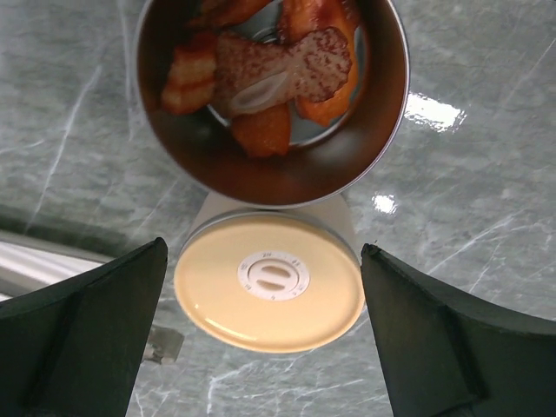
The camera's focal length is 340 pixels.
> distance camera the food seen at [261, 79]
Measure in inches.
Its depth is about 6.8 in.
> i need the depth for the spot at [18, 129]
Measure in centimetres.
Around 23.5 cm.
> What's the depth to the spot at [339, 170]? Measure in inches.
Maybe 7.0 in.
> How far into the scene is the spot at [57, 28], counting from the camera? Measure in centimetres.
19.5 cm or so.
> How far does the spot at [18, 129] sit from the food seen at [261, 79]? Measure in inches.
Around 7.2 in.
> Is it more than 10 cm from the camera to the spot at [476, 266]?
Yes
